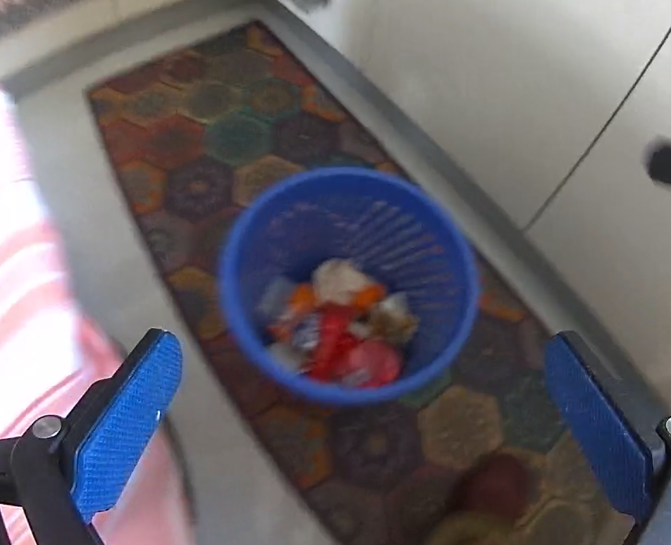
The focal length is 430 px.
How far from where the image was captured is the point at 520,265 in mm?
686

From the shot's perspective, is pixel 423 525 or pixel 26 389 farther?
pixel 423 525

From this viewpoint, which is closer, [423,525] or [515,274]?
[423,525]

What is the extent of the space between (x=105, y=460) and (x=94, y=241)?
0.67m

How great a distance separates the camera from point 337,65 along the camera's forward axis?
0.82 m

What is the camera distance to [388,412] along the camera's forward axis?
57.8 centimetres

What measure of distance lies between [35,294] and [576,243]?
62.5cm

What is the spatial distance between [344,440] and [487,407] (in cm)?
21.3

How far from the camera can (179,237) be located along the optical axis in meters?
0.66

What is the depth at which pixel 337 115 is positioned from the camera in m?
0.78

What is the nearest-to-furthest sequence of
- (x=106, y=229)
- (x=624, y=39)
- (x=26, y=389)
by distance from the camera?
(x=26, y=389) < (x=624, y=39) < (x=106, y=229)

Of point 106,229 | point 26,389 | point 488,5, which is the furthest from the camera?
point 106,229

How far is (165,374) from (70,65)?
0.94 meters

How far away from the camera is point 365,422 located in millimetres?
572

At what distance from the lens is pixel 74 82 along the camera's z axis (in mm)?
765

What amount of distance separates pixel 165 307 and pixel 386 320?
0.32m

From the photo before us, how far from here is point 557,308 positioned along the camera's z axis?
0.66 meters

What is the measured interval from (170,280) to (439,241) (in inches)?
15.86

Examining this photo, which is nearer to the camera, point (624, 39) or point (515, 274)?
point (624, 39)

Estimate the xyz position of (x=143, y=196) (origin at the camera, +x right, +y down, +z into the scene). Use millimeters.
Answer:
(-331, -121, 678)

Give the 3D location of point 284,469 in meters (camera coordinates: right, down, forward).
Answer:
(-0.070, 0.269, 0.537)

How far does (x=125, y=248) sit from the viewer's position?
2.096ft

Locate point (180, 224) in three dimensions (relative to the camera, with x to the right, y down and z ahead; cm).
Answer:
(-25.2, -7.1, 66.4)
